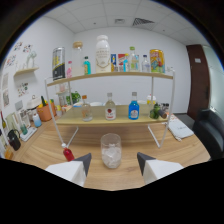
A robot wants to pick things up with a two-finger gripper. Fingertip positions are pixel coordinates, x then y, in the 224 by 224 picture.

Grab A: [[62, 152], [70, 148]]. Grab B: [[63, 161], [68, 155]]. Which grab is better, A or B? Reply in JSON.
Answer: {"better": "A", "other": "misses"}

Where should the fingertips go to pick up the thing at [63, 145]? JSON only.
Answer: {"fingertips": [[64, 154], [67, 146]]}

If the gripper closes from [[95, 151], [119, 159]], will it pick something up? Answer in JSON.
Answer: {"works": false, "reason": "slips"}

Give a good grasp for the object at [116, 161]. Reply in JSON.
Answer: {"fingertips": [[98, 146], [124, 145]]}

